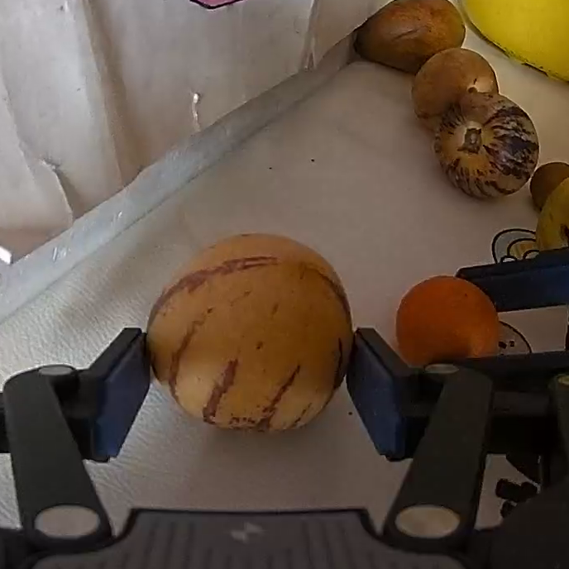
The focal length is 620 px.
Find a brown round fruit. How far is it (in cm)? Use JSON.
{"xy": [248, 329], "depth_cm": 13.2}
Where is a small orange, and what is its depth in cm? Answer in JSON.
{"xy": [446, 314], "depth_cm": 17.6}
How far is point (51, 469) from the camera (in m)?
0.071
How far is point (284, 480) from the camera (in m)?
0.147
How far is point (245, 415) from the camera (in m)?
0.135
